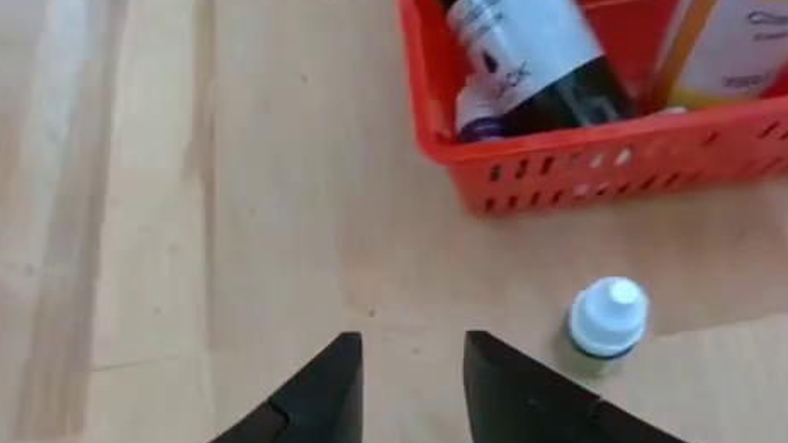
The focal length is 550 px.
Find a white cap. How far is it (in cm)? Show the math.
Pixel: (610, 313)
Opposite edges: (590, 354), (627, 279)
Size in the image = sqrt((627 - 590)^2 + (354 - 279)^2) = 84 px
Real size ≈ 2.2 cm
Distance = focal length * real size / size in the image = 550 * 2.2 / 84 = 14.4 cm
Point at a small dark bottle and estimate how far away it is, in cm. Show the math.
Pixel: (515, 17)
Opposite edges: (473, 65), (579, 7)
Size in the image = sqrt((579 - 473)^2 + (65 - 7)^2) = 121 px
Real size ≈ 3.6 cm
Distance = focal length * real size / size in the image = 550 * 3.6 / 121 = 16.4 cm
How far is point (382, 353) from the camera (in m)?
0.181
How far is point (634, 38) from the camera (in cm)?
21.1
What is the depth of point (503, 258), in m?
0.187
